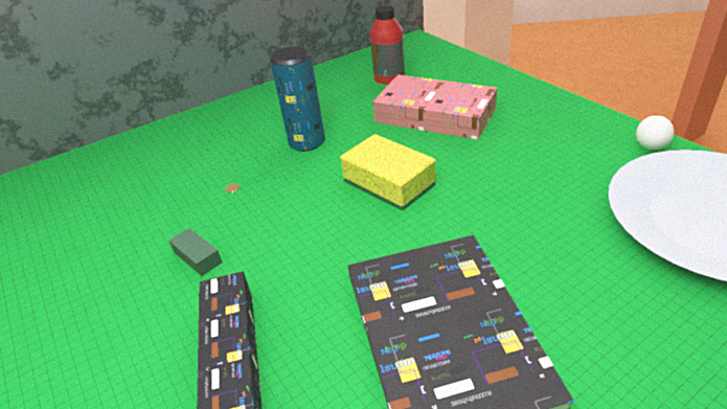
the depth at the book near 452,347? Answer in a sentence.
The book near 452,347 sits about 17.4 inches away.

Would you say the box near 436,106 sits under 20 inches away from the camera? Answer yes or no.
no

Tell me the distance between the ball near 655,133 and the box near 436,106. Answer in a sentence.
I get 11.1 inches.

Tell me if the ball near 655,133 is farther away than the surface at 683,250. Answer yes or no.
yes

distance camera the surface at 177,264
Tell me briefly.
Approximately 22.9 inches.

